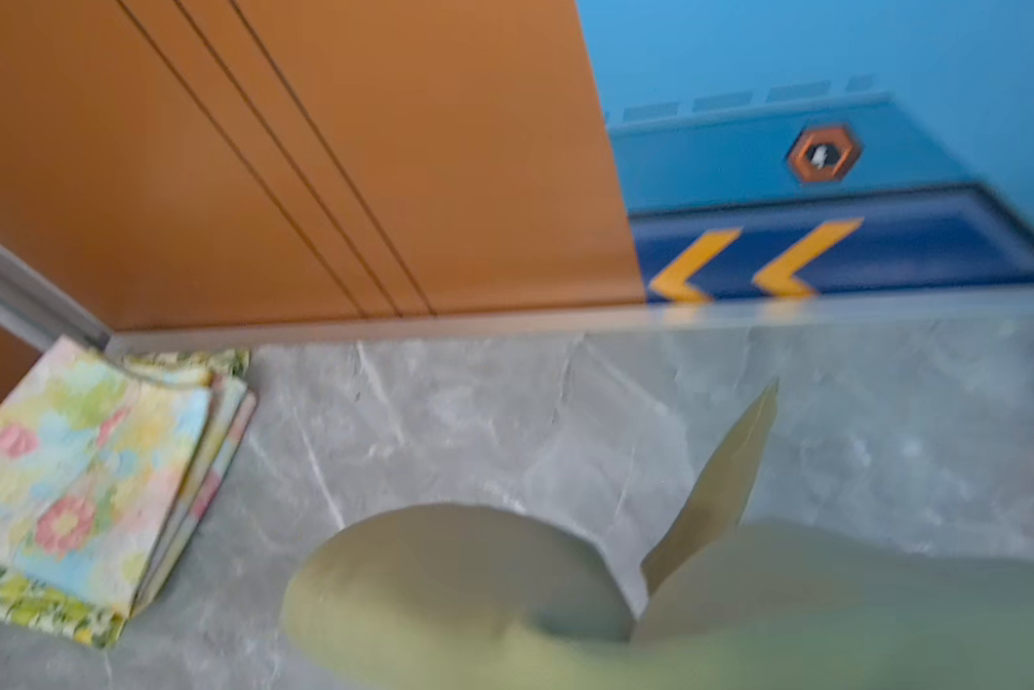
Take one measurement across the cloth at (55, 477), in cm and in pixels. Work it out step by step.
Actual span ≈ 18.4 cm
Endpoints: (18, 572), (102, 358)
Apparent span = sqrt((102 - 18)^2 + (572 - 358)^2) = 230 px
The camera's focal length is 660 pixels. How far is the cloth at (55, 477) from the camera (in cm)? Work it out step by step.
Distance = focal length * actual span / apparent span = 660 * 18.4 / 230 = 52.8 cm
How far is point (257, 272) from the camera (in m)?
0.61
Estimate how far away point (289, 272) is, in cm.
60.0
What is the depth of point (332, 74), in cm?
42.4
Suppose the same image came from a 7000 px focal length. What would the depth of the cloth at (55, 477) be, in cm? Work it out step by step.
Distance = focal length * actual span / apparent span = 7000 * 18.4 / 230 = 560.0 cm
